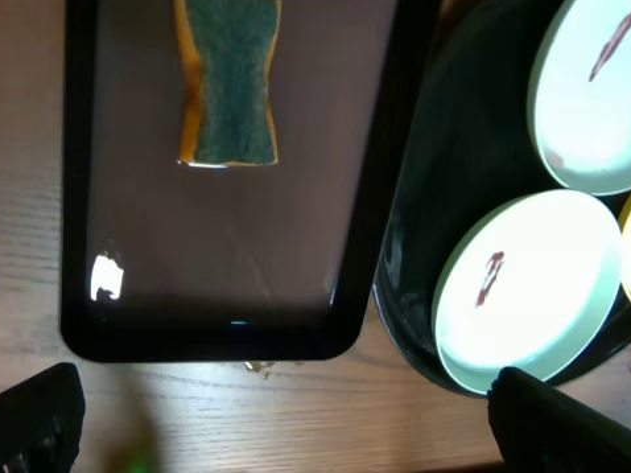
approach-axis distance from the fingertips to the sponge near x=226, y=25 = 7 inches.
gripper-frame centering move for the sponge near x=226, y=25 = 1 inch to the left, then 3 inches up.
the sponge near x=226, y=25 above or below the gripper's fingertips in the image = Above.
